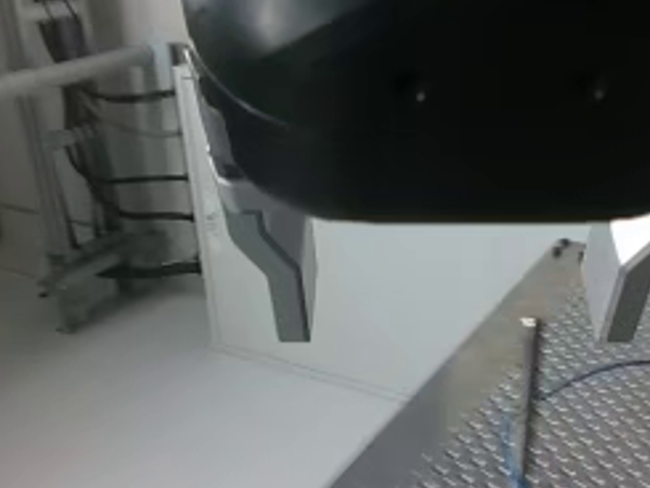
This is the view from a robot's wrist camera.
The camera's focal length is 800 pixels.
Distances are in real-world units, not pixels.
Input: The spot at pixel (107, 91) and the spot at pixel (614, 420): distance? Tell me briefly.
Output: About 1.85 metres.
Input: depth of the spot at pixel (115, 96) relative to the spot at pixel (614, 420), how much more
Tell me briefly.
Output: About 1.58 metres.
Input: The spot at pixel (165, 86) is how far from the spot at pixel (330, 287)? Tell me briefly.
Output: Just about 0.74 metres.
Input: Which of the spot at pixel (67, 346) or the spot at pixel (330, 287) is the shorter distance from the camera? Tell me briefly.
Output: Should be the spot at pixel (330, 287).
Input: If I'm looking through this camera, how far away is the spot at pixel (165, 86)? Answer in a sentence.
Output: It's 2.13 metres away.
